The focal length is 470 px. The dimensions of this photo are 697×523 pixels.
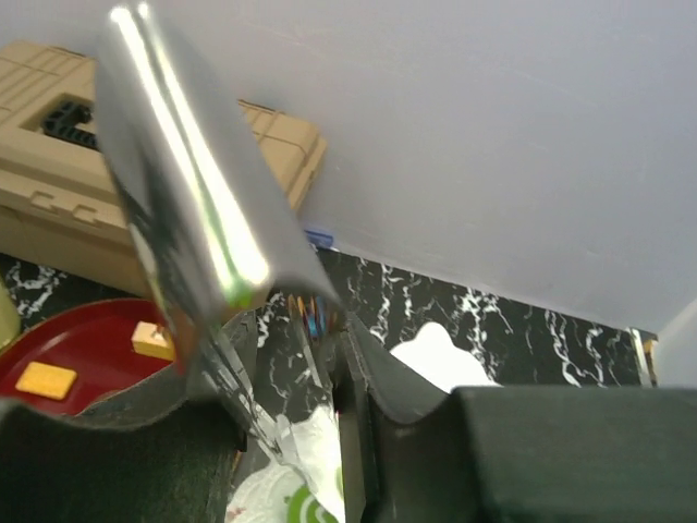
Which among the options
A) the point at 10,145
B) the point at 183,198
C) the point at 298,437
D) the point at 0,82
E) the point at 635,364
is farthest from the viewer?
the point at 635,364

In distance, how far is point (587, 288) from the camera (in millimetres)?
723

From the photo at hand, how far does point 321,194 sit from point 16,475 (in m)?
0.680

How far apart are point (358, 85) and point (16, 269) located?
20.40 inches

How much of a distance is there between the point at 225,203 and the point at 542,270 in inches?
27.88

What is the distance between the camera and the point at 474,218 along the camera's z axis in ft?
2.228

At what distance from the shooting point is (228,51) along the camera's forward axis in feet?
1.933

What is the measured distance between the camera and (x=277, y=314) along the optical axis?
648 millimetres

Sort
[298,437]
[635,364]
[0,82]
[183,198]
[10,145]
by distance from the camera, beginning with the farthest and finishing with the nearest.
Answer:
[635,364] > [0,82] > [10,145] > [298,437] > [183,198]

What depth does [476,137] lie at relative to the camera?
1.971 ft

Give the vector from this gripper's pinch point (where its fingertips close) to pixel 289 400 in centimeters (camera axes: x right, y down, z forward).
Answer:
(-5.6, 15.0, 42.3)

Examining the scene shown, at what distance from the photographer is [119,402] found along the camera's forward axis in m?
0.074

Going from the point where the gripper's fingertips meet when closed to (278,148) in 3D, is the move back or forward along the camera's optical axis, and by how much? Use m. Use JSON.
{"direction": "forward", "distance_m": 0.389}

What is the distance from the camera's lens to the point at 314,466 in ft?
0.912

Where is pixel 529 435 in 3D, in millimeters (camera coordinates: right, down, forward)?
(12, 12, 33)

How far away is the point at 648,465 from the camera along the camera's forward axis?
32mm

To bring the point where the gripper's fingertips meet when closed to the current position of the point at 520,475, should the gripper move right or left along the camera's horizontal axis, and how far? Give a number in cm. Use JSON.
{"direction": "right", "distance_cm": 2.9}

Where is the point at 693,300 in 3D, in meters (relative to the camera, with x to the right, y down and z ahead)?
(0.491, 0.055, 0.701)

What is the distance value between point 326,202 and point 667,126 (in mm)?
427

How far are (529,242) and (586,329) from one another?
17.4 centimetres

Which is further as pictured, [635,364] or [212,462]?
[635,364]

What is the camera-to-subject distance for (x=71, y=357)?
54.5cm

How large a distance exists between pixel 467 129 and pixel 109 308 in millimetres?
505

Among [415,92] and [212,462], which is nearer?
[212,462]

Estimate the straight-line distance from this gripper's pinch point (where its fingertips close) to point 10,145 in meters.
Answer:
0.472

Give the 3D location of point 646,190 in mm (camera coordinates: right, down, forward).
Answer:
(365, -88, 602)

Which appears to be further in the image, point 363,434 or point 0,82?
point 0,82
